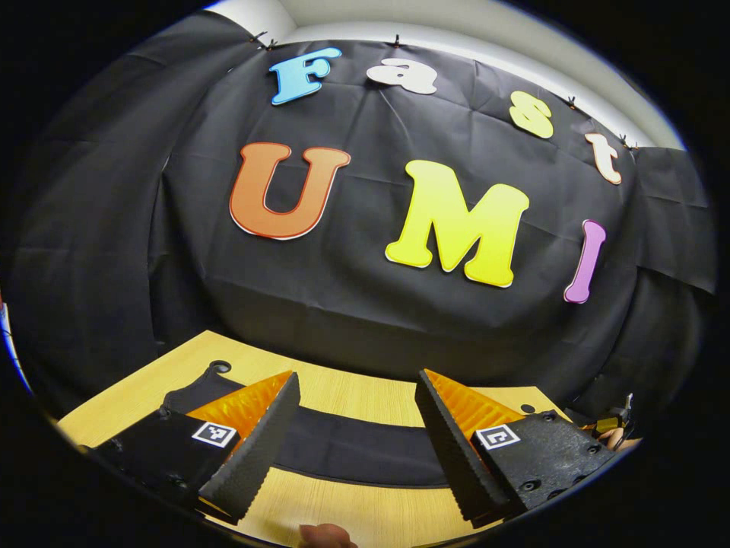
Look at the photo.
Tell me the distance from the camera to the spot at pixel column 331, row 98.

Maybe 52.9 cm.

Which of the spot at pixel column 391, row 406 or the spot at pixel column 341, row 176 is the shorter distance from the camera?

The spot at pixel column 391, row 406, I think.

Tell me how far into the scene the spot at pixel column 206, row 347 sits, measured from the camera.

It's about 52.6 cm away.

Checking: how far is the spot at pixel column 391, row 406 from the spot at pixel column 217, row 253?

It comes to 63.1 cm.

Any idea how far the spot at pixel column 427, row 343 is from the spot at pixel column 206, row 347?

approx 58.9 cm

